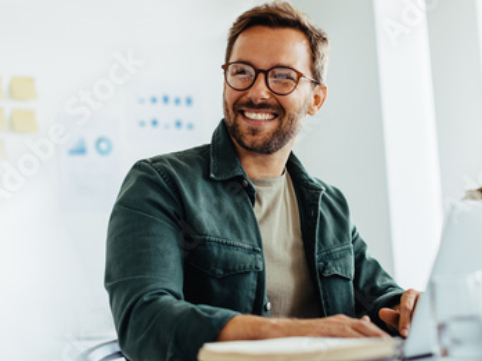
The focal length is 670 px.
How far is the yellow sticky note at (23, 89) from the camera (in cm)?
262.7
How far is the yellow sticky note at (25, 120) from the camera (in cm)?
261.7
